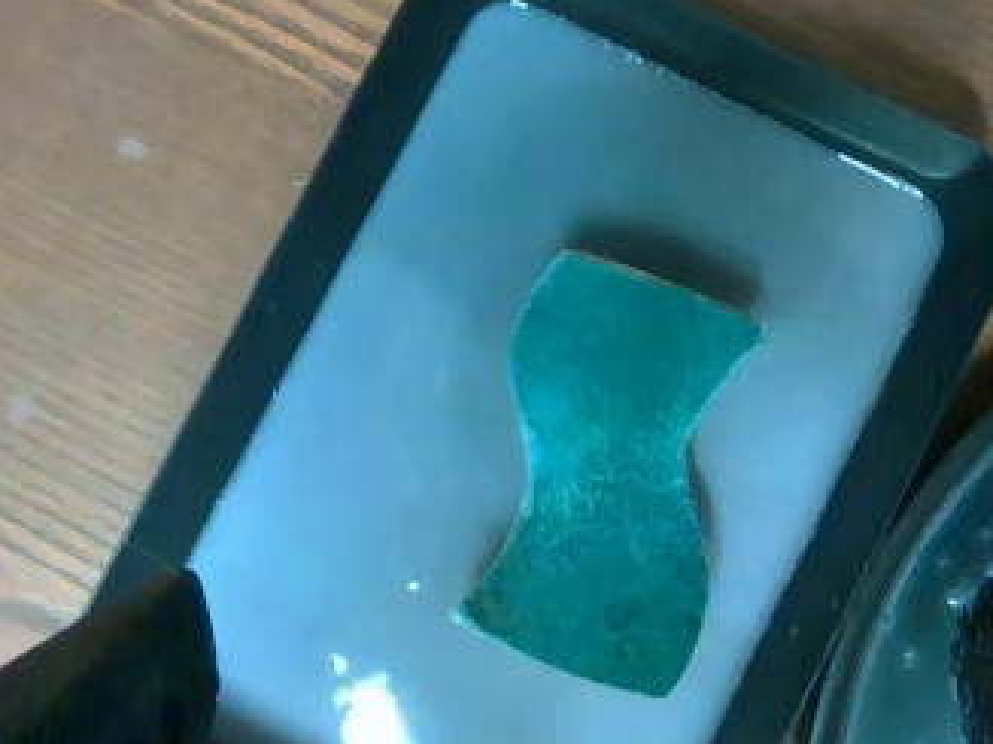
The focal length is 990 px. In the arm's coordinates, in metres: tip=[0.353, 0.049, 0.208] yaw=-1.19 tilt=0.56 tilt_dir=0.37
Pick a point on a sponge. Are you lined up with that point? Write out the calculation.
Sponge: pixel (590, 596)
Spot straight below the gripper: (578, 467)
Gap right in the picture ≈ 0.003 m
Gap up in the picture ≈ -0.036 m
Picture right, in the arm's axes = (cos(yaw), sin(yaw)) = (cos(-1.19), sin(-1.19)) = (0.372, -0.928)
Picture up, in the arm's axes = (-sin(yaw), cos(yaw)) = (0.928, 0.372)
Move = gap right * picture right + gap up * picture up = 0.003 * (0.372, -0.928) + (-0.036) * (0.928, 0.372) = (-0.032, -0.016) m
Target = tip + move = (0.353, 0.049) + (-0.032, -0.016) = (0.321, 0.033) m
Length of the move = sqrt((-0.032)^2 + (-0.016)^2) = 0.036 m
Lined up (within 0.02 m)? 0.036 >= 0.02, so no
